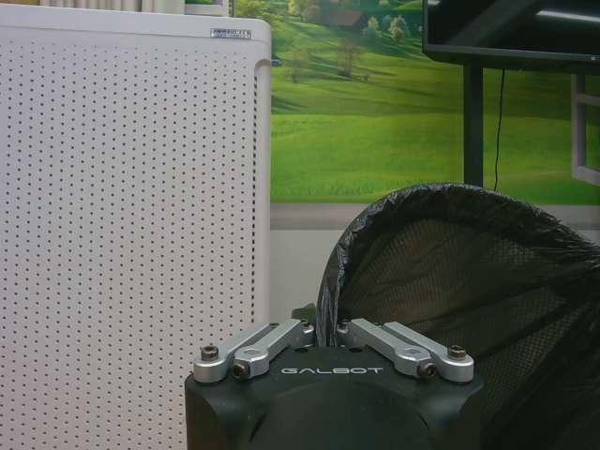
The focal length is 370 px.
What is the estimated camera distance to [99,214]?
2.063 feet

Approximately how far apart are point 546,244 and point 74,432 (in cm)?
74.2

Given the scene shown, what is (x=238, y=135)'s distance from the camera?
2.140 ft

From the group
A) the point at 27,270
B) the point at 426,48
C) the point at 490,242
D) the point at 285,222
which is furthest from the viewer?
the point at 285,222

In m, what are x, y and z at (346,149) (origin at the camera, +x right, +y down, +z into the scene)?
(0.148, -0.263, 1.202)

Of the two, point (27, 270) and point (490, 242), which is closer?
point (490, 242)

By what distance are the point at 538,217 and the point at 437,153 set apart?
103.8cm

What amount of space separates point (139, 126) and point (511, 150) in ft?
3.83

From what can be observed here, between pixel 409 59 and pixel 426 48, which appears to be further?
pixel 409 59

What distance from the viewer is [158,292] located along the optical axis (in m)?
0.63

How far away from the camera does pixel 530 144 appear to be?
1.25m

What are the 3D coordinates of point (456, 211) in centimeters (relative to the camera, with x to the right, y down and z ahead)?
(11.3, -1.4, 26.7)

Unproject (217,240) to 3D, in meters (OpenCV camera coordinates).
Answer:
(-0.144, 0.018, 0.645)

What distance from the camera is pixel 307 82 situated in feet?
3.92

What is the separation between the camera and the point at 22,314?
61.7cm

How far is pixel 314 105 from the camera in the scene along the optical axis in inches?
47.12

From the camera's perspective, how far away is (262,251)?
66.3cm

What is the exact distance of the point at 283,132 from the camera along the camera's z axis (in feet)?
3.90

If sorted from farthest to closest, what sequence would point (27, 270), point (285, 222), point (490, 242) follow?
point (285, 222), point (27, 270), point (490, 242)

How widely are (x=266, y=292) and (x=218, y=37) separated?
0.46 metres

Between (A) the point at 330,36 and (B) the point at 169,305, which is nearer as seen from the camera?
(B) the point at 169,305

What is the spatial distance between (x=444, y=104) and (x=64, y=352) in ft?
4.08

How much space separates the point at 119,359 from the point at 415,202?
0.59 m
